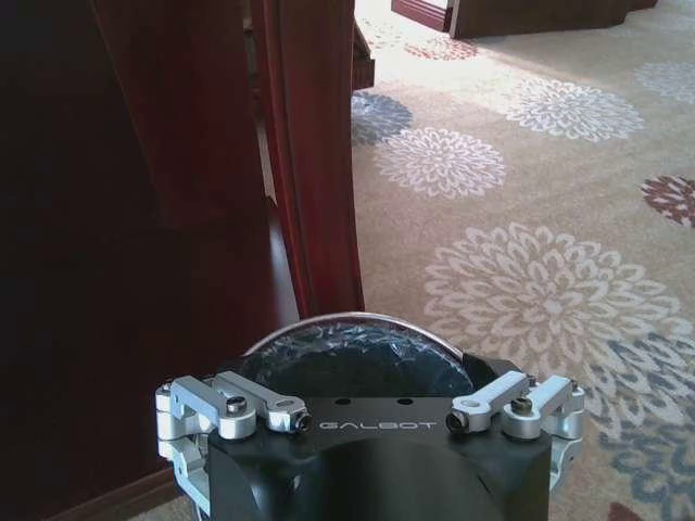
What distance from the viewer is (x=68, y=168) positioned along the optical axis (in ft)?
2.067

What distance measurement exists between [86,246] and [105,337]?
0.647 ft

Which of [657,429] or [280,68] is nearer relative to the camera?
[280,68]

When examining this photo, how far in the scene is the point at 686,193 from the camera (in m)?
0.987

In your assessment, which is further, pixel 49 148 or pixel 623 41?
pixel 623 41

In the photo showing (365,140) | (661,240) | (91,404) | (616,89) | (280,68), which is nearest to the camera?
(280,68)

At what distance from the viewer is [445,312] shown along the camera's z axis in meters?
0.730

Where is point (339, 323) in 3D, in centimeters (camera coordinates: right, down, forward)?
(-0.2, 5.2, 37.2)

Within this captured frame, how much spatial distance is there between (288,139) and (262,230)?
420mm

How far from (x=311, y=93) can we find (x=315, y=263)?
0.167 meters

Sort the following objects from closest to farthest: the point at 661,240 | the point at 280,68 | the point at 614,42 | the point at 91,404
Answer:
the point at 280,68 < the point at 91,404 < the point at 661,240 < the point at 614,42

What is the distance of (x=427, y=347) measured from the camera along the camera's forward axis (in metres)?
0.353

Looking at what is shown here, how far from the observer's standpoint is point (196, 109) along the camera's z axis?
2.170ft

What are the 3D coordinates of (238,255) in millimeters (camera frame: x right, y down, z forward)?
(-174, -15, 718)

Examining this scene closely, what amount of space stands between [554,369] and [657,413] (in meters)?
0.142

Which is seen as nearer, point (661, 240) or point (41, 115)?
point (41, 115)

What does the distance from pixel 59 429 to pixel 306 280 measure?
35.6cm

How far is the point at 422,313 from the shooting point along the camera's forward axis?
2.386ft

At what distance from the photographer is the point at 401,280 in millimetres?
782

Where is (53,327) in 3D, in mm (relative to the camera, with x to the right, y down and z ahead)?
(-415, 91, 607)

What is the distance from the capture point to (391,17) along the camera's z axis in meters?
2.018

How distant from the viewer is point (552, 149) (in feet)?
3.687

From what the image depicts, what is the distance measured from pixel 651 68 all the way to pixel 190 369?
1.892 meters
